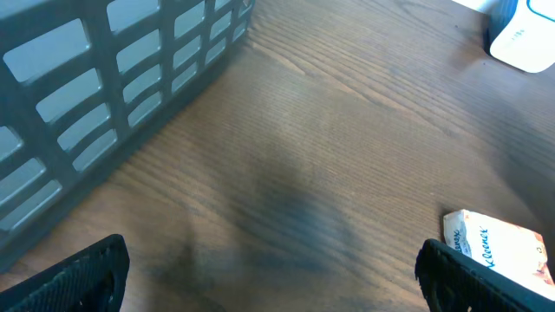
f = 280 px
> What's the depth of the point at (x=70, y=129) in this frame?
Looks like 0.124 m.
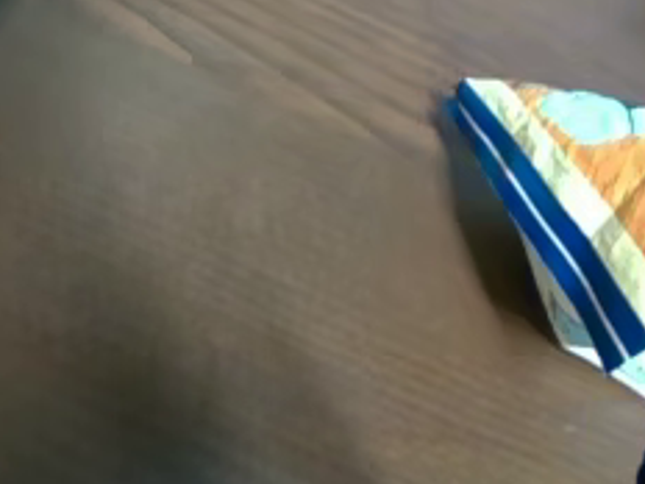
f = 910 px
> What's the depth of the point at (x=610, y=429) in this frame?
Looks like 0.294 m.
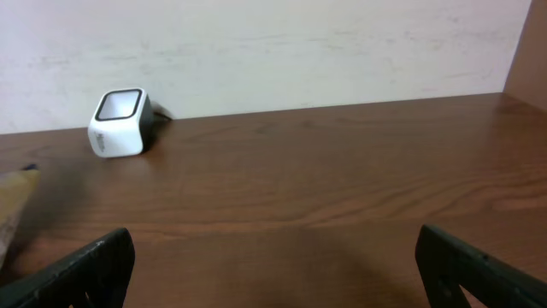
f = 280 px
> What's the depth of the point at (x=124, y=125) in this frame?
Looks like 0.455 m.
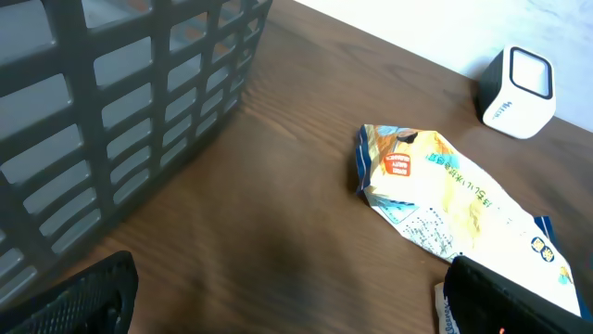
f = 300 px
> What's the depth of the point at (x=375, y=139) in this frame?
Looks like 0.268 m.
